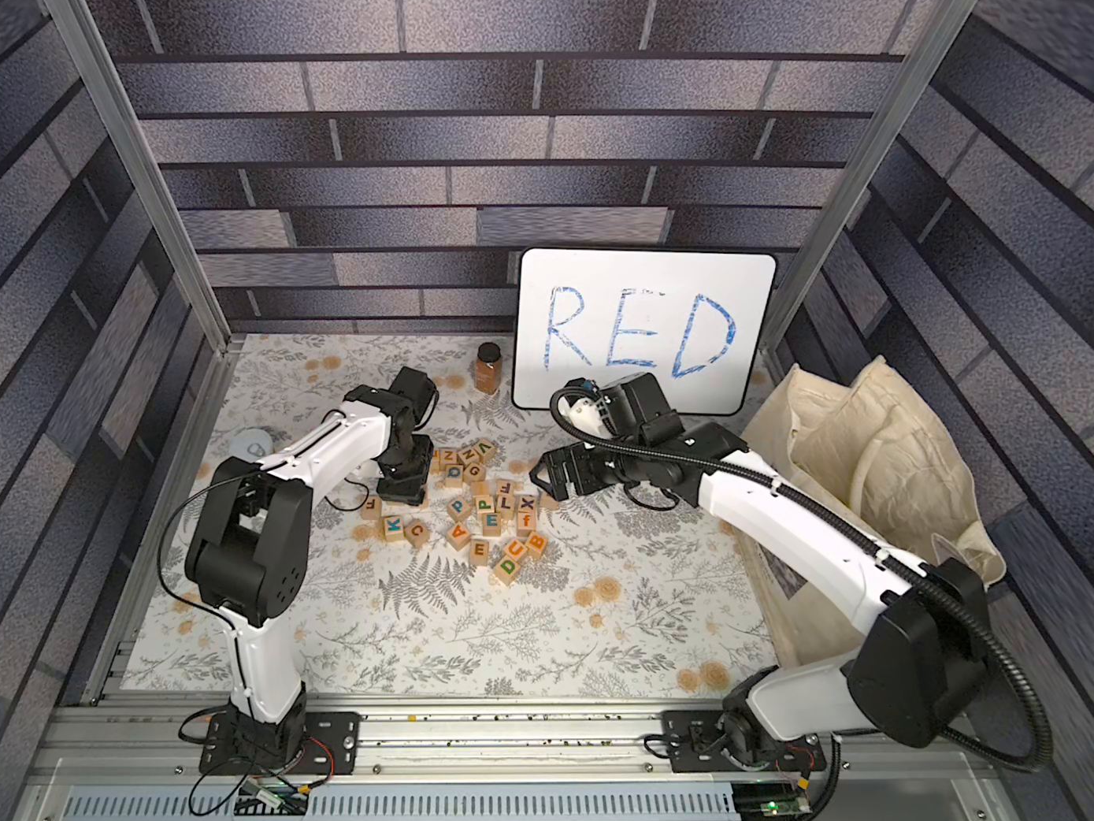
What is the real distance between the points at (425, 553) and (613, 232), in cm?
68.6
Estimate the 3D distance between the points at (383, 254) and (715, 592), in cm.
83.3
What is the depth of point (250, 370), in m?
1.183
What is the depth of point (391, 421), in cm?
68.2
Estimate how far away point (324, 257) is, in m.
1.123
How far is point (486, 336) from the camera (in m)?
1.249
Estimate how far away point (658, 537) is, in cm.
94.7
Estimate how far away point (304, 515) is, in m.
0.511
